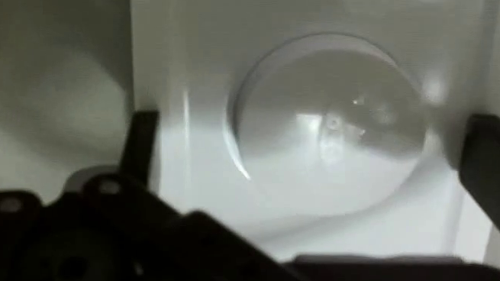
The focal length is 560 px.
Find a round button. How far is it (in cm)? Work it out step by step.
Location: (330, 114)
Edge pixels: (261, 61), (393, 192)
Apparent size = sqrt((393 - 261)^2 + (192 - 61)^2) = 186 px
Actual size ≈ 5.4 cm
Distance = focal length * actual size / apparent size = 560 * 5.4 / 186 = 16.3 cm
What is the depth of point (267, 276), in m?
0.083
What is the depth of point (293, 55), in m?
0.153
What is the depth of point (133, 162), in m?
0.128
